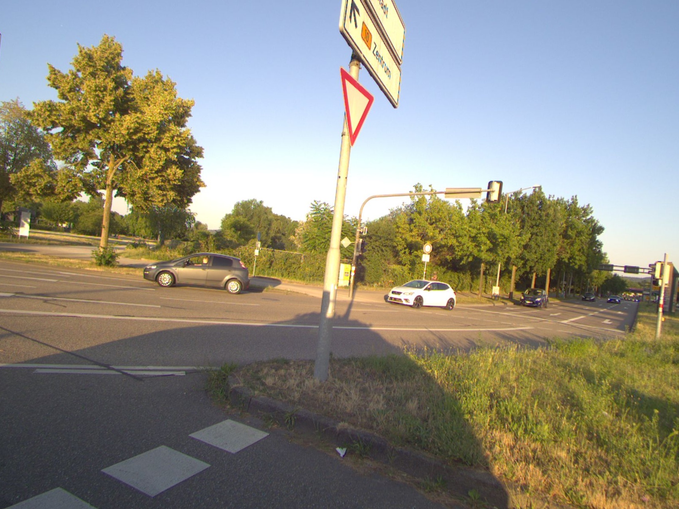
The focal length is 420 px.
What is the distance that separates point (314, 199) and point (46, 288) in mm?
22980

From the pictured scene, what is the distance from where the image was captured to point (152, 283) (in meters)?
17.0

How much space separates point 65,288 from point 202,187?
11.7 m

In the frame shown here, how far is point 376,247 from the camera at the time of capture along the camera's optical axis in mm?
33267

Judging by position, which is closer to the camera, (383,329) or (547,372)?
(547,372)

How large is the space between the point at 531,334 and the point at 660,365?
17.7 ft

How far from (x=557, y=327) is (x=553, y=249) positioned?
33.3 metres

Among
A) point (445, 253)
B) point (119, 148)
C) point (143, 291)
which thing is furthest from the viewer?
point (445, 253)

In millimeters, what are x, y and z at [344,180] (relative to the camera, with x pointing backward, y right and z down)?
(-4856, 63, -823)

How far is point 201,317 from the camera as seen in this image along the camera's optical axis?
984cm

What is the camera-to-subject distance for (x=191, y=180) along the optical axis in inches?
879

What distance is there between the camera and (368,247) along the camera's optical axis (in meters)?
32.7

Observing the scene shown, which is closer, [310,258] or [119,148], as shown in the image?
[119,148]

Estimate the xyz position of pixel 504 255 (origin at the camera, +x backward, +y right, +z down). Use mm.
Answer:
(-35510, 14125, 76)

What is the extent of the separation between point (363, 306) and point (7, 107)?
27202mm

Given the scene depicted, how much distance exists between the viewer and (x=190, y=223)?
51133 mm

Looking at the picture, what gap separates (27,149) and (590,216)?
58.9 metres

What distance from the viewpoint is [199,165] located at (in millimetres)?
22489

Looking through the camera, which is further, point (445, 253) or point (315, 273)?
point (445, 253)

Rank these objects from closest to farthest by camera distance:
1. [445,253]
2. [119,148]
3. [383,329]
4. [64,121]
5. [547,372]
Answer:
[547,372] → [383,329] → [64,121] → [119,148] → [445,253]

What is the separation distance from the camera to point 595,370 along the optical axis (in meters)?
7.10

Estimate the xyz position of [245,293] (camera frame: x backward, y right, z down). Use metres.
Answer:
(-16.64, -3.70, 1.48)

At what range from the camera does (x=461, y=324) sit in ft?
49.8
